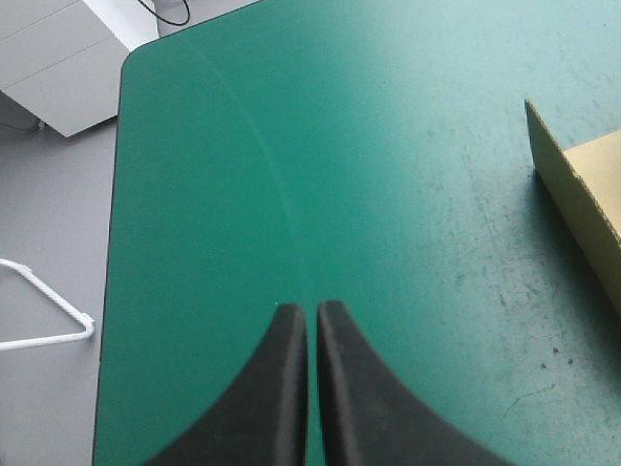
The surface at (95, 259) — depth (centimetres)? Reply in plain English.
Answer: About 158.7 cm from the camera.
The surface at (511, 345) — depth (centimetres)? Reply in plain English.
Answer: About 36.4 cm from the camera.
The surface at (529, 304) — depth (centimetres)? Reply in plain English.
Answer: About 36.9 cm from the camera.
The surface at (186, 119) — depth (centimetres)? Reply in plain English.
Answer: About 54.5 cm from the camera.
